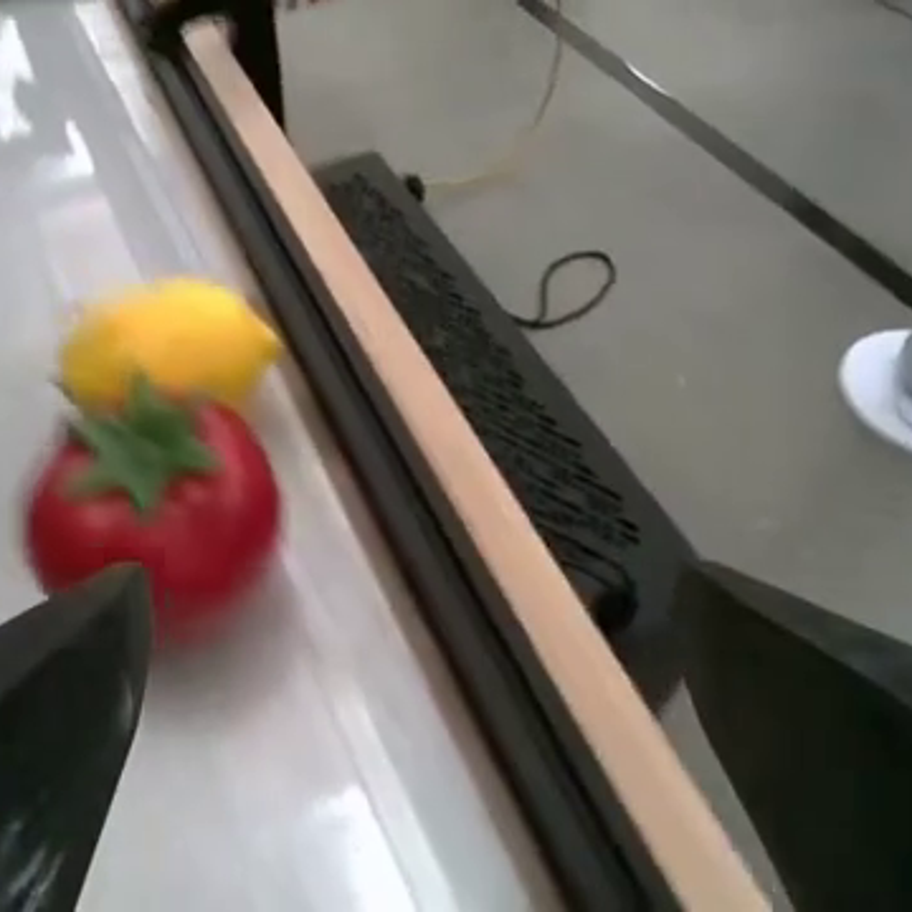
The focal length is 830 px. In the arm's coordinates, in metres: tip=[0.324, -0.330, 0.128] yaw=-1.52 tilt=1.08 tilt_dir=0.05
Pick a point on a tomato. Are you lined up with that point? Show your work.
Tomato: at (155, 497)
Spot straight below the gripper: (381, 867)
Offset right in the picture ≈ -0.055 m
Offset up in the picture ≈ 0.068 m
Picture right, in the arm's axes = (cos(yaw), sin(yaw)) = (cos(-1.52), sin(-1.52)) = (0.051, -0.999)
Picture up, in the arm's axes = (-sin(yaw), cos(yaw)) = (0.999, 0.051)
Move = offset right · picture right + offset up · picture up = -0.055 · (0.051, -0.999) + 0.068 · (0.999, 0.051) = (0.065, 0.058) m
Target = tip + move = (0.324, -0.330) + (0.065, 0.058) = (0.389, -0.272) m
Length of the move = √(0.065² + 0.058²) = 0.087 m
Lined up (within 0.02 m)? 0.087 ≥ 0.02, so no
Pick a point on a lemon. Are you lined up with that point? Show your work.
Lemon: at (178, 333)
Spot straight below the gripper: (381, 867)
Offset right in the picture ≈ -0.060 m
Offset up in the picture ≈ 0.142 m
Picture right, in the arm's axes = (cos(yaw), sin(yaw)) = (cos(-1.52), sin(-1.52)) = (0.051, -0.999)
Picture up, in the arm's axes = (-sin(yaw), cos(yaw)) = (0.999, 0.051)
Move = offset right · picture right + offset up · picture up = -0.060 · (0.051, -0.999) + 0.142 · (0.999, 0.051) = (0.139, 0.067) m
Target = tip + move = (0.324, -0.330) + (0.139, 0.067) = (0.463, -0.263) m
Length of the move = √(0.139² + 0.067²) = 0.154 m
Lined up (within 0.02 m)? 0.154 ≥ 0.02, so no
